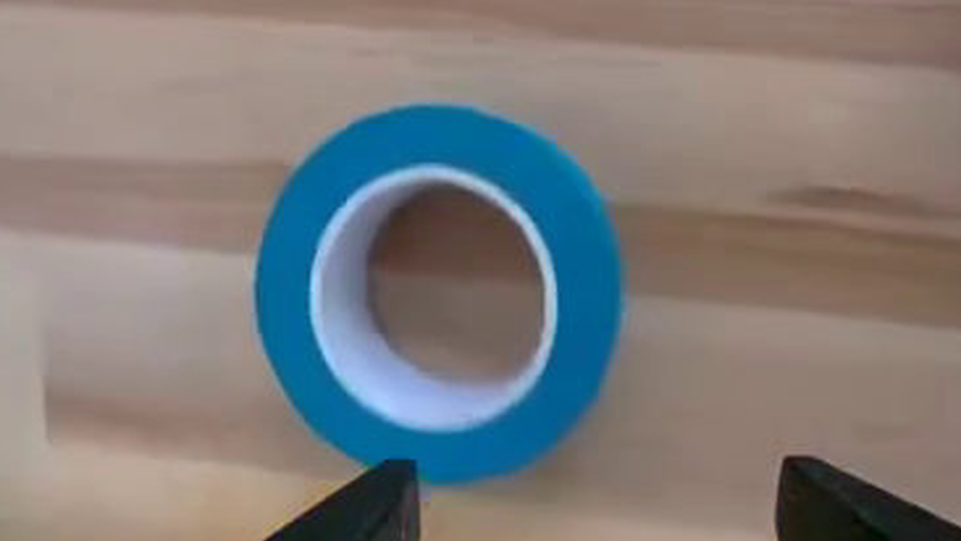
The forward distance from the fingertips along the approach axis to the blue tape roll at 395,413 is 36 millimetres.
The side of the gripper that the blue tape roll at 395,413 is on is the left.
